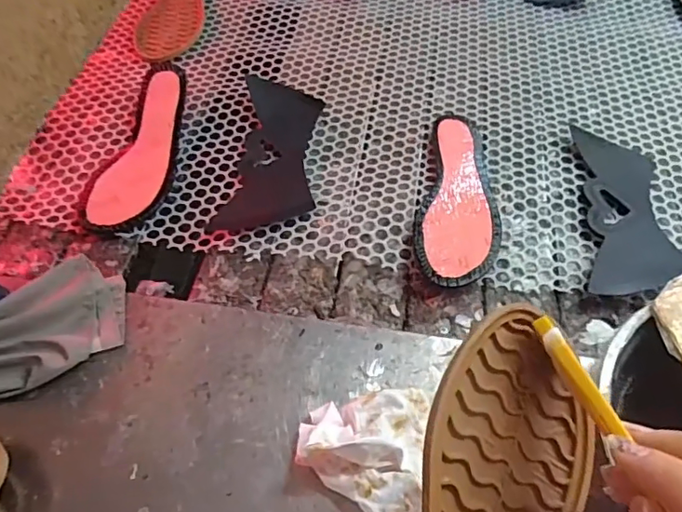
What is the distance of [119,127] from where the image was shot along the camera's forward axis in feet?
1.96

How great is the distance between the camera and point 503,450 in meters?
0.25

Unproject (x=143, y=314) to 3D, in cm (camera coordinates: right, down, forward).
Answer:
(-16.1, 4.7, 43.2)

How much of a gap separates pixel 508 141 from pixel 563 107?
0.09m

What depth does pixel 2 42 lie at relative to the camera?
1.181ft

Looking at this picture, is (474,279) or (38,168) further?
(38,168)

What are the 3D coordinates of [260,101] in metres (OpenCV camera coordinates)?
(-0.092, -0.177, 0.610)

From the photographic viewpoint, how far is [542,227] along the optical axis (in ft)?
1.71

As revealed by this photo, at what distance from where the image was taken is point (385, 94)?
2.092 feet

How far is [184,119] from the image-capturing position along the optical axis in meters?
0.60

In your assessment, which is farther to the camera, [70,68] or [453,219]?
[453,219]

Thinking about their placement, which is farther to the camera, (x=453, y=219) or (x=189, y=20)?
(x=189, y=20)

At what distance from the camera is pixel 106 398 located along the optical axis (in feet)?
1.28

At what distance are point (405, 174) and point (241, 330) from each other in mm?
245

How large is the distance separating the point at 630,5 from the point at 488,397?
2.332 ft

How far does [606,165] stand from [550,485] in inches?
15.92

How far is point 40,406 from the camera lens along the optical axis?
0.39m

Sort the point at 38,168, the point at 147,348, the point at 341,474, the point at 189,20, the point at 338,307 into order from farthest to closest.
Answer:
1. the point at 189,20
2. the point at 38,168
3. the point at 338,307
4. the point at 147,348
5. the point at 341,474

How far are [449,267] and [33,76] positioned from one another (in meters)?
0.36

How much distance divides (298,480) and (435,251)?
22.7cm

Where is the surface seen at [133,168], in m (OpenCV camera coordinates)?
(-0.218, -0.091, 0.557)

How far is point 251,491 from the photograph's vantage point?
1.160 feet

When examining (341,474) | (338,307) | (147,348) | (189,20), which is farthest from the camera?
(189,20)
